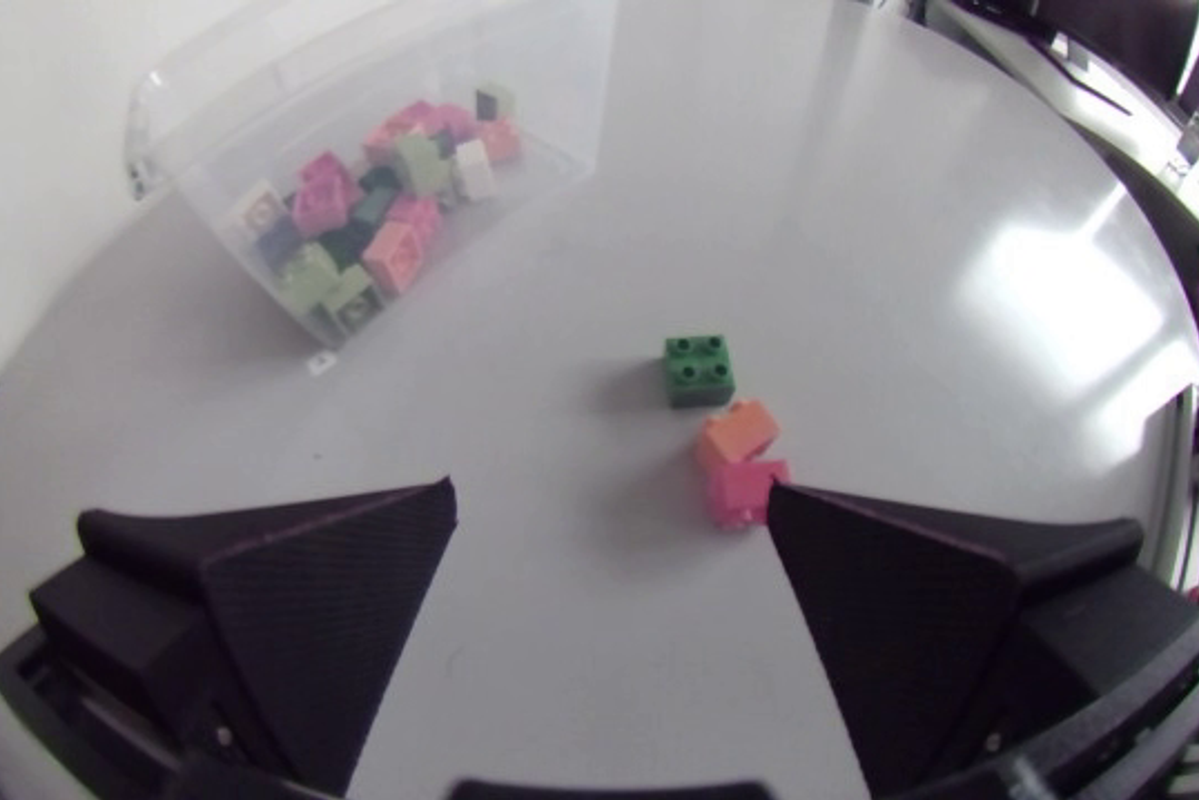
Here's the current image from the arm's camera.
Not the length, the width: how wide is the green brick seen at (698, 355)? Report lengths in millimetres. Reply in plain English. The width across the green brick seen at (698, 355) works out to 34 mm.
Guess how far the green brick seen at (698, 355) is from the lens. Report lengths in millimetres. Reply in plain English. The depth of the green brick seen at (698, 355) is 251 mm.
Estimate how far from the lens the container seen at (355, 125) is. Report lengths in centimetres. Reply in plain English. The z-distance from the camera to the container seen at (355, 125) is 18.2 cm.
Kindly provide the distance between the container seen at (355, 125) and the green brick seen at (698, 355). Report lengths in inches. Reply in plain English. The container seen at (355, 125) and the green brick seen at (698, 355) are 7.7 in apart.
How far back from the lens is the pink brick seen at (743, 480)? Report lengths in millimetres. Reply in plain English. The range from the camera to the pink brick seen at (743, 480) is 207 mm.
